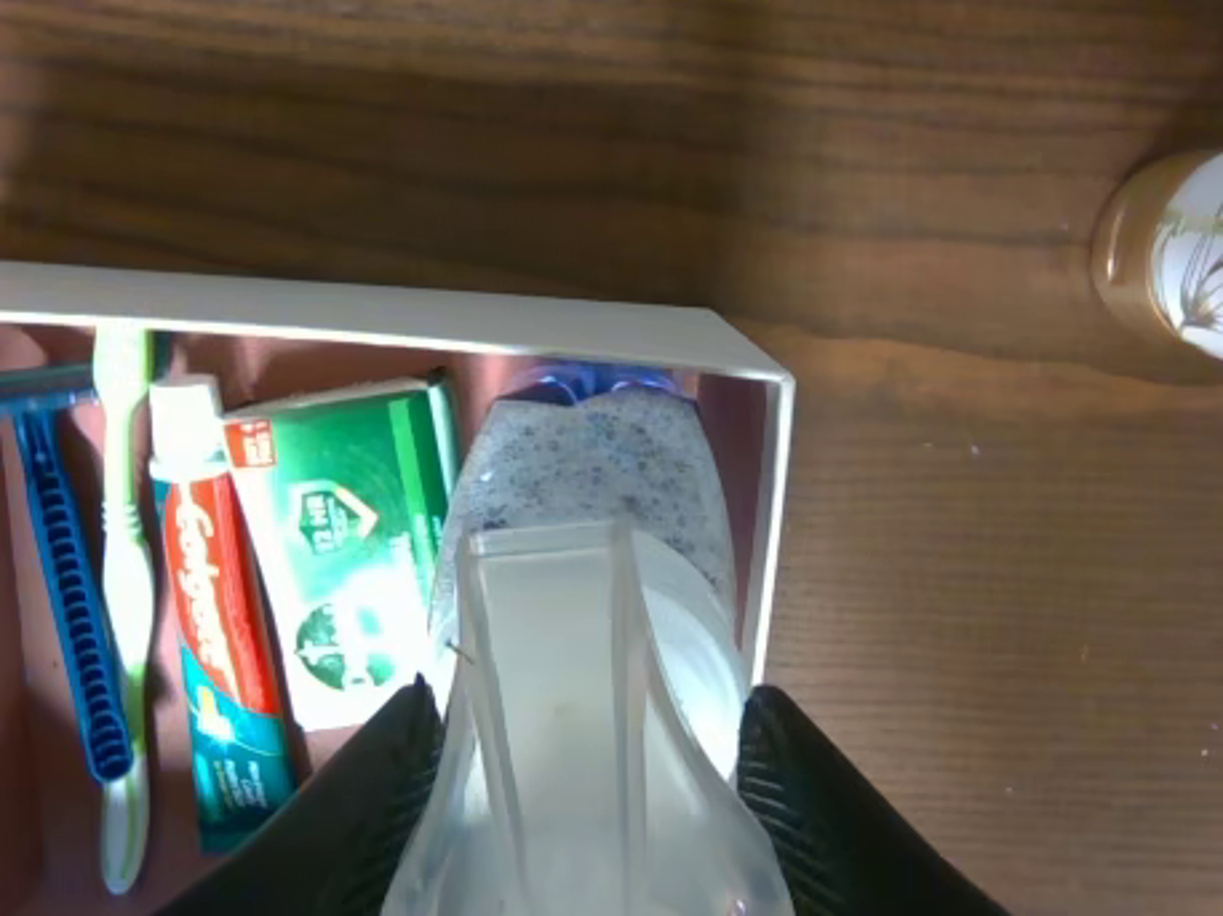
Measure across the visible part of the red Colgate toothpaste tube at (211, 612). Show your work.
Actual span ≈ 2.1 cm
Edges: (181, 617), (260, 606)
Apparent span = sqrt((260 - 181)^2 + (617 - 606)^2) = 80 px
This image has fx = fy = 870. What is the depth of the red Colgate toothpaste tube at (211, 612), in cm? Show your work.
Distance from the camera = focal length * actual span / apparent span = 870 * 2.1 / 80 = 22.8 cm
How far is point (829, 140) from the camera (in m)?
0.217
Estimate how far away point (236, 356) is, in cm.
22.7
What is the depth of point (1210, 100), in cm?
21.5
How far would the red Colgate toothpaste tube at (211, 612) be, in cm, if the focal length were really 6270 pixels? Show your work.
Distance from the camera = focal length * actual span / apparent span = 6270 * 2.1 / 80 = 164.6 cm
